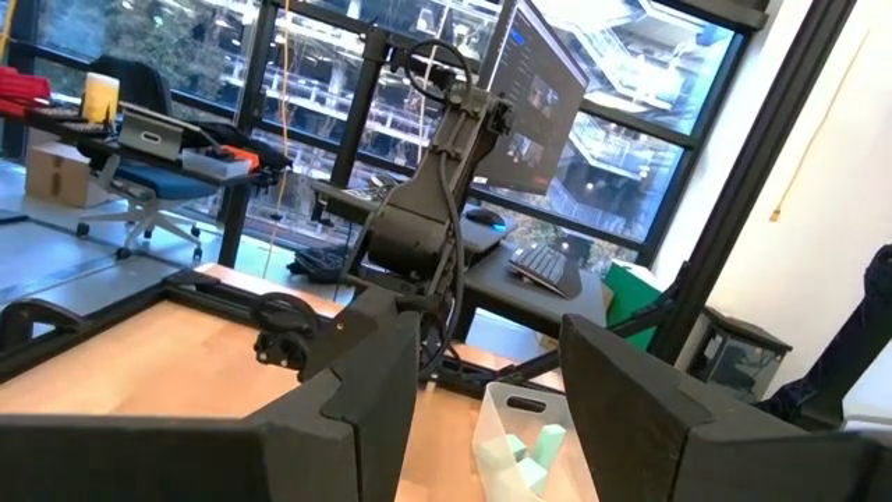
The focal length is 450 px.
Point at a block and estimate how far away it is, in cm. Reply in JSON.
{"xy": [549, 441], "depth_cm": 54.7}
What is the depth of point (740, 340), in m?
3.066
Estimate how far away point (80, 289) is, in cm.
217.4
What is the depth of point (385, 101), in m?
3.292
